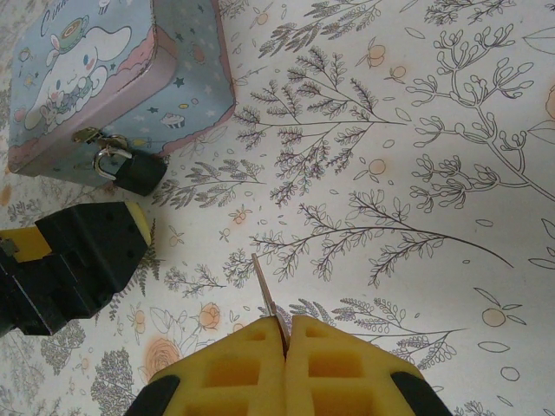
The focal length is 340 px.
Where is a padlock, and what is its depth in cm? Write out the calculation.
Position in the image: (141, 172)
Edge pixels: (120, 187), (134, 151)
Apparent size = √((134 − 120)² + (187 − 151)²) = 39 px
Actual size ≈ 2.9 cm
Depth = focal length × actual size ÷ apparent size = 340 × 2.9 ÷ 39 = 25.3 cm
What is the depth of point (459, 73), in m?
0.171
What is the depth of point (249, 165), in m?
0.232
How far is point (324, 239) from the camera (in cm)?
19.4
